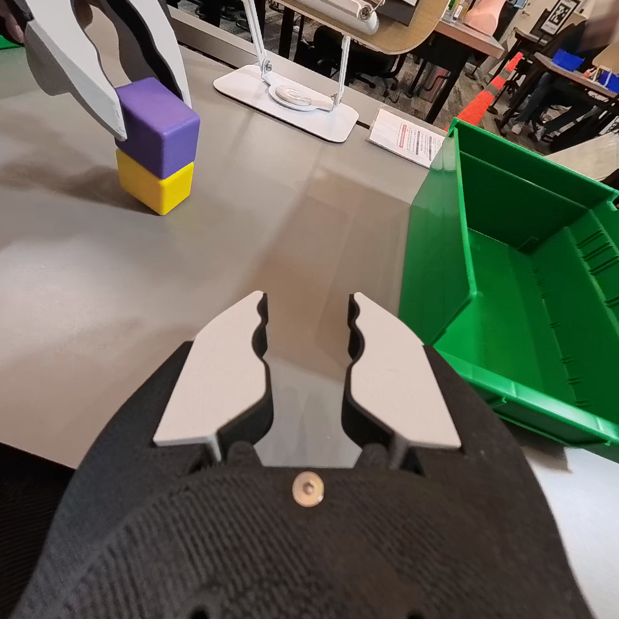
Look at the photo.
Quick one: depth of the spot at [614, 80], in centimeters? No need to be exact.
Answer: 273 centimeters
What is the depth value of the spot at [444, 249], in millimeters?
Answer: 185 millimeters
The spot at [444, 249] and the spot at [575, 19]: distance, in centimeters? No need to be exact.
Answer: 538 centimeters
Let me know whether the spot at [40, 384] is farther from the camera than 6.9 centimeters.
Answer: yep
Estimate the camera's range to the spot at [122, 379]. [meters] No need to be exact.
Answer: 0.16 meters
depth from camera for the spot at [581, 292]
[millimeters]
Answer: 279 millimeters
